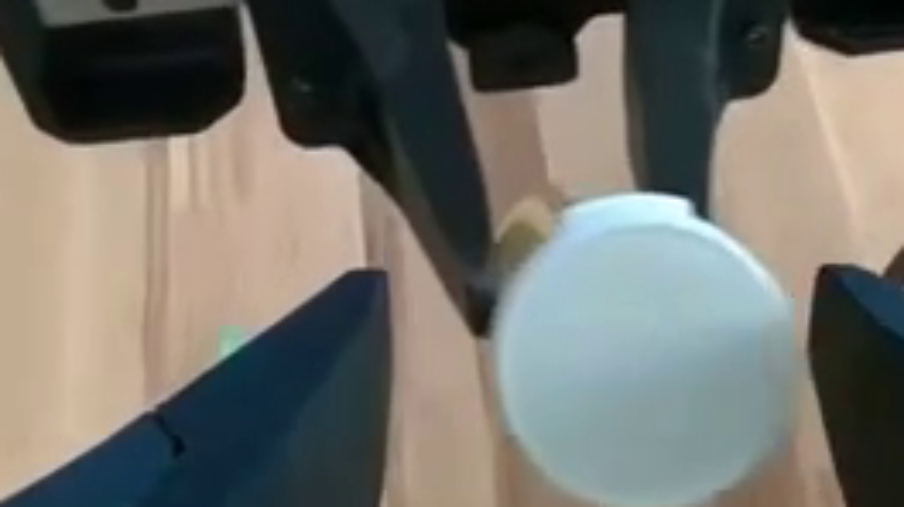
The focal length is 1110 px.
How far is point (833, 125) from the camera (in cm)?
53.8
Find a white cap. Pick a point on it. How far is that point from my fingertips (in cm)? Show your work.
Where the fingertips would meet: at (622, 310), depth ≈ 10.9 cm
White cap: at (642, 313), depth ≈ 9.6 cm
Ahead = object depth − fingertip depth = 9.6 − 10.9 = -1.3 cm
Right of the fingertips ≈ 0.0 cm
Down from the fingertips ≈ -0.2 cm
Distance = √(ahead² + right² + down²) = √((-1.3)² + 0.0² + (-0.2)²) = 1.3 cm
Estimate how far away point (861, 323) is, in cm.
9.3
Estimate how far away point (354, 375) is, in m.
0.086
